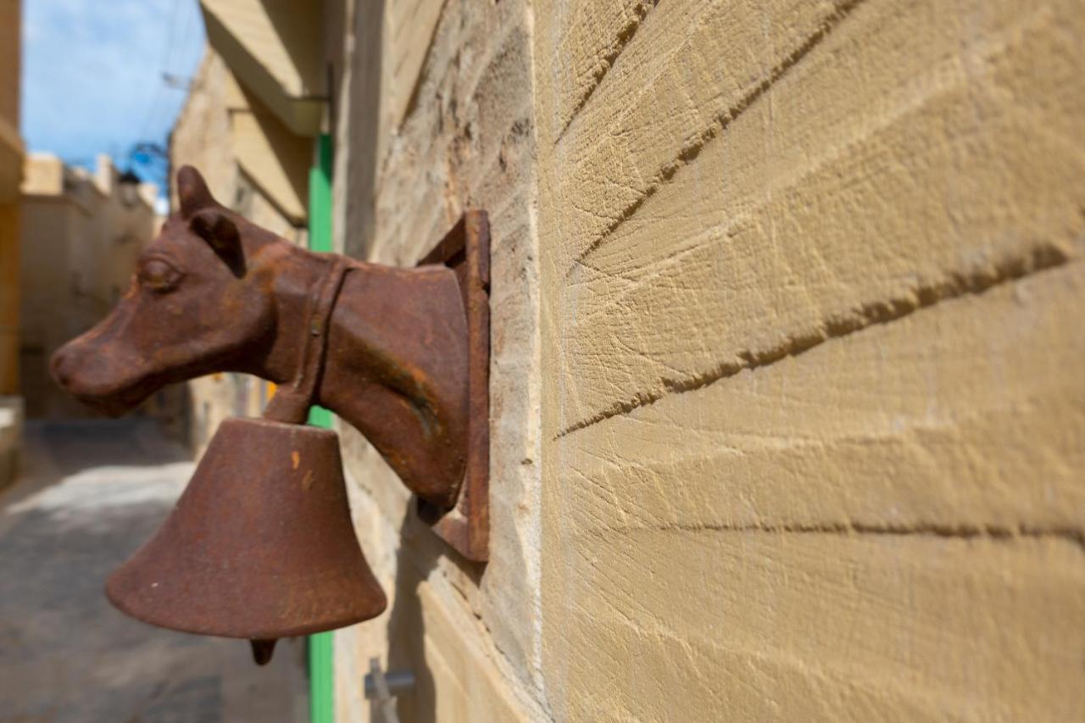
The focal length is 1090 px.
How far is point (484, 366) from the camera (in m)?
0.427
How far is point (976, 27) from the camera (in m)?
0.210
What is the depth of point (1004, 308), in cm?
20.8
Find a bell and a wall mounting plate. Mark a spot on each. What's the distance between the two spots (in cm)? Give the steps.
Bell: pixel (255, 544), depth ~ 41.6 cm
Wall mounting plate: pixel (476, 308), depth ~ 42.8 cm
Offset across the image ~ 12.3 cm
Depth offset = 42.8 - 41.6 = 1.2 cm
Straight-line distance = sqrt(offset across the image**2 + depth offset**2) = sqrt(12.3**2 + 1.2**2) = 12.4 cm
